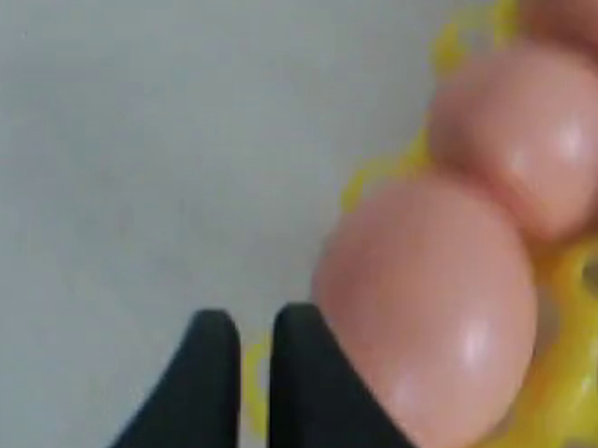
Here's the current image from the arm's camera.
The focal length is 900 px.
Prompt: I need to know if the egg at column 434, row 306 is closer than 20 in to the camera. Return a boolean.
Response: true

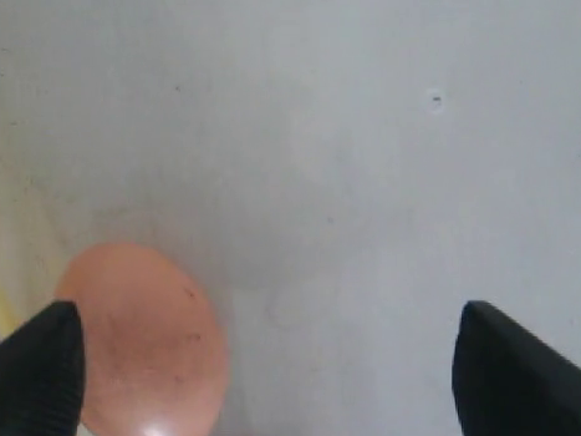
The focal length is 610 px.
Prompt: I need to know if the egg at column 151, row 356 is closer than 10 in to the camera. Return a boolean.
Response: true

